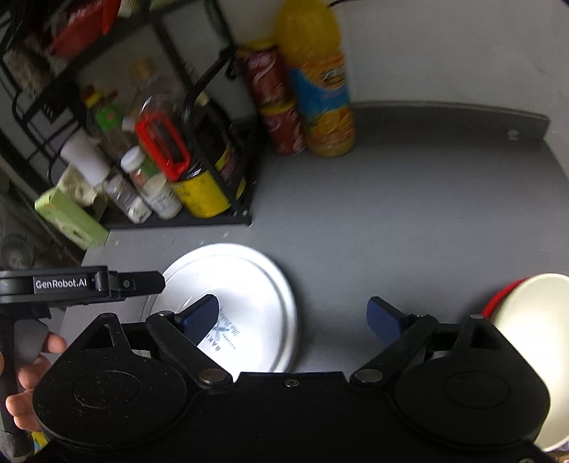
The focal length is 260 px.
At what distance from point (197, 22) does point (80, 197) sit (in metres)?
0.40

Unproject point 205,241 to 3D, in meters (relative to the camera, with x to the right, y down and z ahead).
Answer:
(-0.131, 0.004, 0.375)

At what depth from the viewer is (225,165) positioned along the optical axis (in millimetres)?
330

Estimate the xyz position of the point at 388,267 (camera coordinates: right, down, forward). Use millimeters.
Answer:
(111, 33, 294)

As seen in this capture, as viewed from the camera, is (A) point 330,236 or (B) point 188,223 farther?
(B) point 188,223

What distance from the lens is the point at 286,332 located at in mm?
254

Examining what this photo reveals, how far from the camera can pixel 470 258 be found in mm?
272

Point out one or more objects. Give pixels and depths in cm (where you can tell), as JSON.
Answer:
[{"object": "black rack", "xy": [188, 122], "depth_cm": 23.7}, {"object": "white bowl", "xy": [529, 328]}, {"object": "plate", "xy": [249, 285], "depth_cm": 30.3}, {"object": "big orange juice bottle", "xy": [319, 81], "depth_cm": 28.8}]

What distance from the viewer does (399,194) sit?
0.34 meters

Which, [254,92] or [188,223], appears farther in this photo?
[188,223]

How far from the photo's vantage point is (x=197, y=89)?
0.24 m

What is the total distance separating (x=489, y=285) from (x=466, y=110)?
0.30 metres

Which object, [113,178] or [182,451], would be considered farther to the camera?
[113,178]

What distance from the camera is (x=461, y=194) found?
319 mm

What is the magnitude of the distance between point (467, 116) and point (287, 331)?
0.45 metres

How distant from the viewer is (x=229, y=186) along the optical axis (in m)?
0.32

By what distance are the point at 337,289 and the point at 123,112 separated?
0.41 metres

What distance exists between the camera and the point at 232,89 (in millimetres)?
395
